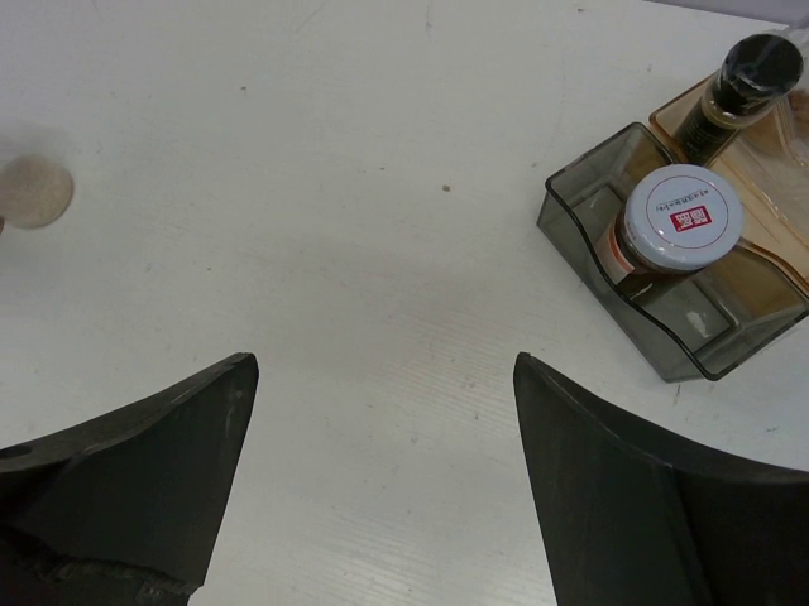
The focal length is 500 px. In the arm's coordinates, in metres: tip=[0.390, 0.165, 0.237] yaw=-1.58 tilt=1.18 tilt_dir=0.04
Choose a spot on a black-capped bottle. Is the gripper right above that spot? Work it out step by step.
Black-capped bottle: pixel (756, 70)
Going straight down, the gripper lands at: (427, 420)
Offset right in the picture ≈ 0.198 m
Offset up in the picture ≈ 0.190 m
Picture right, in the arm's axes = (cos(yaw), sin(yaw)) = (cos(-1.58), sin(-1.58)) = (-0.009, -1.000)
Picture up, in the arm's axes = (-sin(yaw), cos(yaw)) = (1.000, -0.009)
Move = offset right × picture right + offset up × picture up = 0.198 × (-0.009, -1.000) + 0.190 × (1.000, -0.009) = (0.188, -0.200) m
New position = tip + move = (0.390, 0.165) + (0.188, -0.200) = (0.578, -0.035) m
Distance to move = √(0.188² + (-0.200)²) = 0.274 m
Lined up (within 0.02 m)? 0.274 ≥ 0.02, so no
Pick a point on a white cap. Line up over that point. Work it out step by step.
White cap: pixel (680, 217)
Going straight down, the gripper lands at: (427, 420)
Offset right in the picture ≈ 0.148 m
Offset up in the picture ≈ 0.103 m
Picture right, in the arm's axes = (cos(yaw), sin(yaw)) = (cos(-1.58), sin(-1.58)) = (-0.009, -1.000)
Picture up, in the arm's axes = (-sin(yaw), cos(yaw)) = (1.000, -0.009)
Move = offset right × picture right + offset up × picture up = 0.148 × (-0.009, -1.000) + 0.103 × (1.000, -0.009) = (0.102, -0.149) m
New position = tip + move = (0.390, 0.165) + (0.102, -0.149) = (0.492, 0.016) m
Distance to move = √(0.102² + (-0.149)²) = 0.181 m
Lined up already (within 0.02 m)? 0.181 ≥ 0.02, so no
